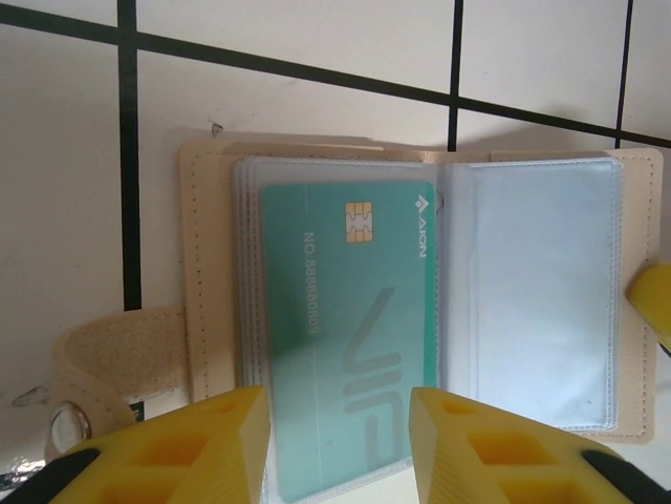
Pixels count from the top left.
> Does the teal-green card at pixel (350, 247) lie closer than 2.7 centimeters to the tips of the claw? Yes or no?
No
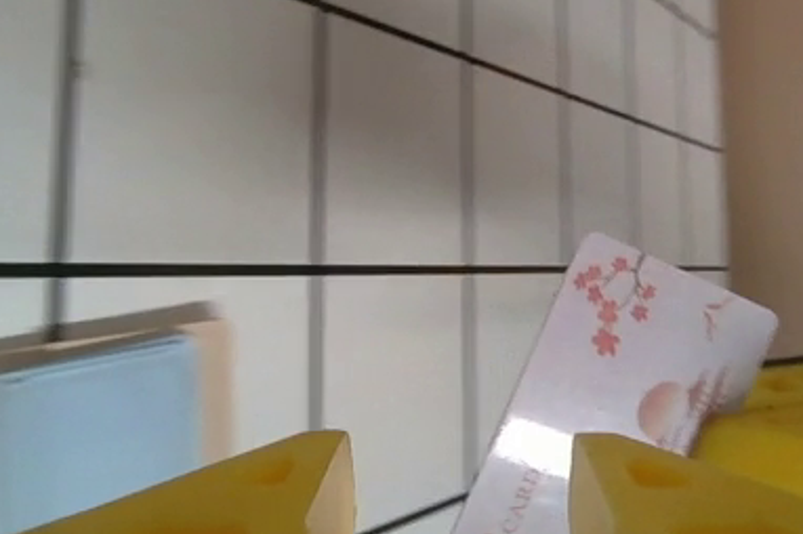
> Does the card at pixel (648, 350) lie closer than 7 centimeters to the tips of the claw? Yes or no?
No
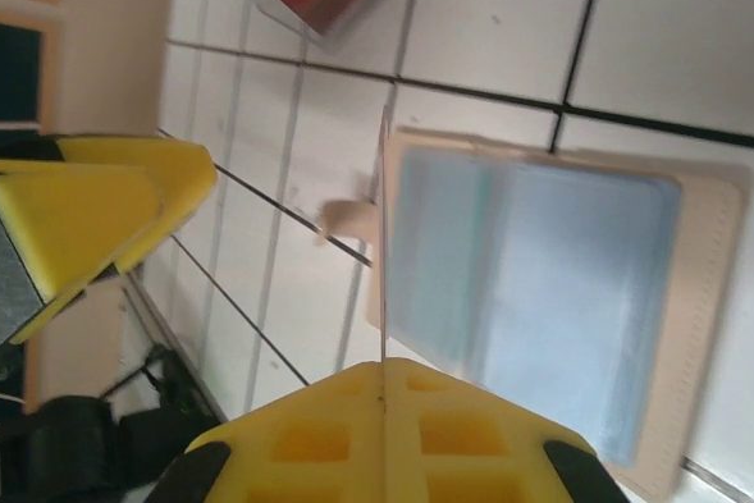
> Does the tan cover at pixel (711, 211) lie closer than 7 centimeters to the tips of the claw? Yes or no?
No
